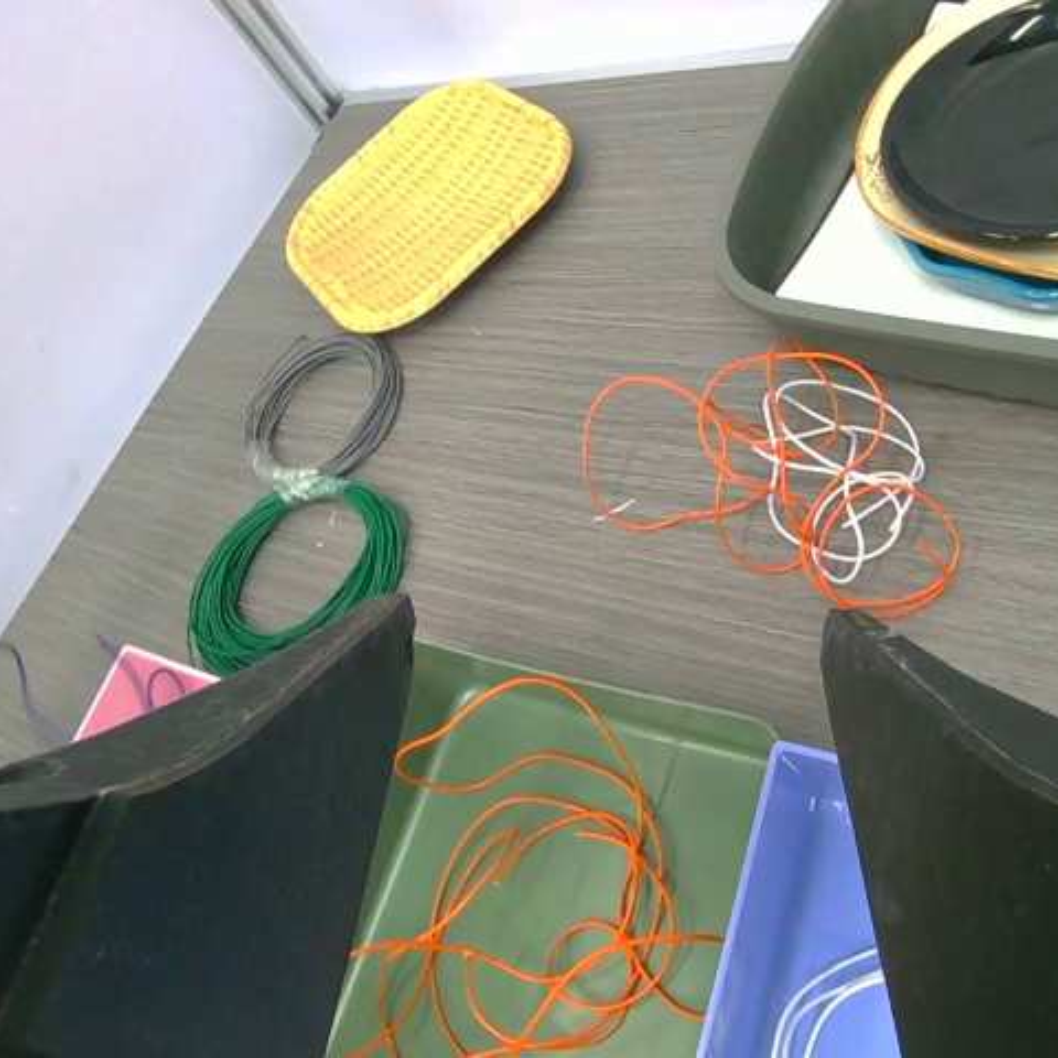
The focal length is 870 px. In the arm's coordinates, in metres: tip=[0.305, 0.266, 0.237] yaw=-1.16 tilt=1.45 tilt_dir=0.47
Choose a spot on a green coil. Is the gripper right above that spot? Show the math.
Green coil: at (225, 644)
Going straight down, the gripper lands at: (854, 864)
Gap right in the picture ~ -0.330 m
Gap up in the picture ~ 0.135 m
Picture right, in the arm's axes = (cos(yaw), sin(yaw)) = (cos(-1.16), sin(-1.16)) = (0.399, -0.917)
Picture up, in the arm's axes = (-sin(yaw), cos(yaw)) = (0.917, 0.399)
Move = gap right * picture right + gap up * picture up = -0.330 * (0.399, -0.917) + 0.135 * (0.917, 0.399) = (-0.008, 0.356) m
New position = tip + move = (0.305, 0.266) + (-0.008, 0.356) = (0.297, 0.622) m
Length of the move = sqrt((-0.008)**2 + 0.356**2) = 0.356 m
Lined up (within 0.02 m)? 0.356 >= 0.02, so no
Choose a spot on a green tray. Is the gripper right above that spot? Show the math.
Green tray: at (702, 759)
Going straight down, the gripper lands at: (854, 864)
Gap right in the picture ~ -0.057 m
Gap up in the picture ~ 0.045 m
Picture right, in the arm's axes = (cos(yaw), sin(yaw)) = (cos(-1.16), sin(-1.16)) = (0.399, -0.917)
Picture up, in the arm's axes = (-sin(yaw), cos(yaw)) = (0.917, 0.399)
Move = gap right * picture right + gap up * picture up = -0.057 * (0.399, -0.917) + 0.045 * (0.917, 0.399) = (0.019, 0.070) m
New position = tip + move = (0.305, 0.266) + (0.019, 0.070) = (0.324, 0.336) m
Length of the move = sqrt(0.019**2 + 0.070**2) = 0.073 m
Lined up (within 0.02 m)? 0.073 >= 0.02, so no
